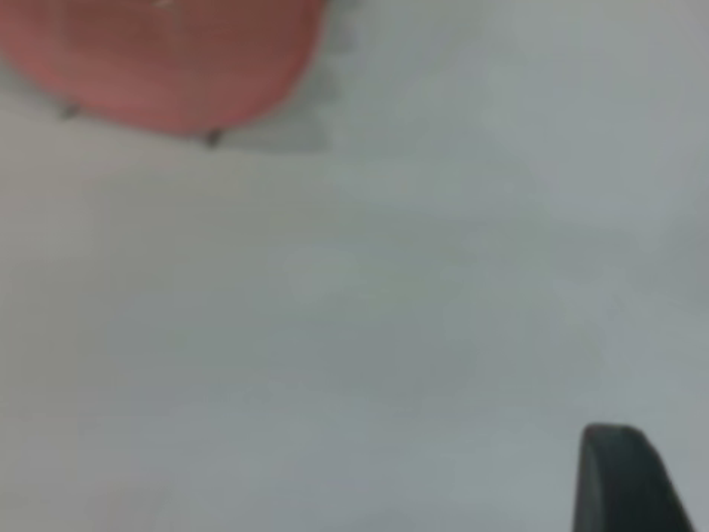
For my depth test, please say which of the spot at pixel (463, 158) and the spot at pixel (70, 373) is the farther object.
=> The spot at pixel (463, 158) lies farther out.
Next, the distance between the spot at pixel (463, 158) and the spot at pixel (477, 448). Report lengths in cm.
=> Looks like 17.6 centimeters.
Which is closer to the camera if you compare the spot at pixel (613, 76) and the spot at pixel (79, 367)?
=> The spot at pixel (79, 367).
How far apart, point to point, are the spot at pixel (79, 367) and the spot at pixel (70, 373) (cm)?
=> Straight line: 0.5 centimeters.
